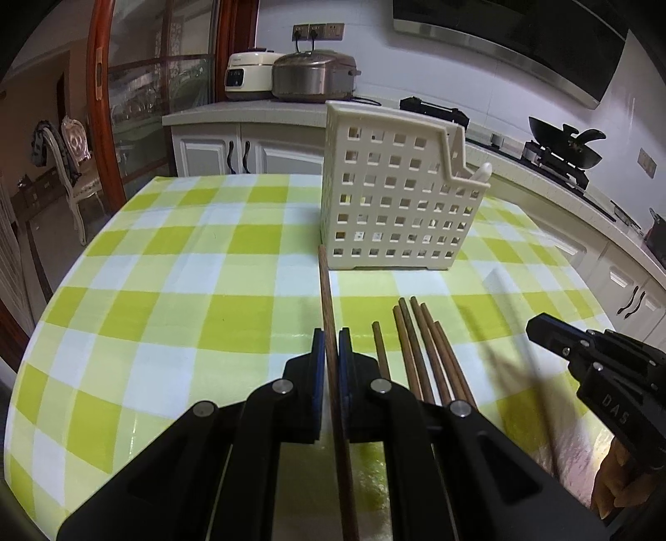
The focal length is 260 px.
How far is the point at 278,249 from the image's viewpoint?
10.51 inches

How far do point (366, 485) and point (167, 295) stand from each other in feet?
0.731

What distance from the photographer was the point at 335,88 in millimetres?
722

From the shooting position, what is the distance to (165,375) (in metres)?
0.149

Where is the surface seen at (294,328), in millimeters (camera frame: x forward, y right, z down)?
(197, -29, 42)

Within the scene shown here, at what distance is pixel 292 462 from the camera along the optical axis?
0.122 metres

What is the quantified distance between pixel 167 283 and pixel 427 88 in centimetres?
114.0

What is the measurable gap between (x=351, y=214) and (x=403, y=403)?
165mm

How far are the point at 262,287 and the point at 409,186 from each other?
0.154 metres

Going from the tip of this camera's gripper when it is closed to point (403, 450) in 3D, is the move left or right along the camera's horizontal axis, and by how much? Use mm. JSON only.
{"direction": "right", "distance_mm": 18}

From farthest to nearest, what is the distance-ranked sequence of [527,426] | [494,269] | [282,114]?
[282,114] → [494,269] → [527,426]

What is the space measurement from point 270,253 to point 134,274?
158mm

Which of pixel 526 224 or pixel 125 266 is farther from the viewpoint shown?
pixel 526 224

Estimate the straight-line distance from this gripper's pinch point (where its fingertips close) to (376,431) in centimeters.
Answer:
6.7

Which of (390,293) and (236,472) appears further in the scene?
(390,293)

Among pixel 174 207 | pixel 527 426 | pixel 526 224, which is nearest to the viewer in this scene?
pixel 527 426

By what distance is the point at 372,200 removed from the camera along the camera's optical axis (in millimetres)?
200

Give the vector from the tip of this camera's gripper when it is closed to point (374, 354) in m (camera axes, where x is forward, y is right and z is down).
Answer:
(0.055, 0.032, 0.025)

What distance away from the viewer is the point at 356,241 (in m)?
0.228

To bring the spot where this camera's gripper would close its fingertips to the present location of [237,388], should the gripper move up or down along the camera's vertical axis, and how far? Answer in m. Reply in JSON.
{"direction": "down", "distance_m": 0.042}

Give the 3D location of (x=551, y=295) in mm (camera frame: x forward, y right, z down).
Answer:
(256, 300, 29)

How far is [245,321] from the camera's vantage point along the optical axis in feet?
0.643

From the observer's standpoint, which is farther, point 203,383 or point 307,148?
point 307,148

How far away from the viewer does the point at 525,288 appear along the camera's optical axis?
0.858 ft

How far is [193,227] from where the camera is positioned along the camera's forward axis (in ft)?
0.938

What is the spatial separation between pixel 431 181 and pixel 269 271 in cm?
16.7

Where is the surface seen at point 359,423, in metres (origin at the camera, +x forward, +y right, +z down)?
(0.066, 0.008, 0.044)
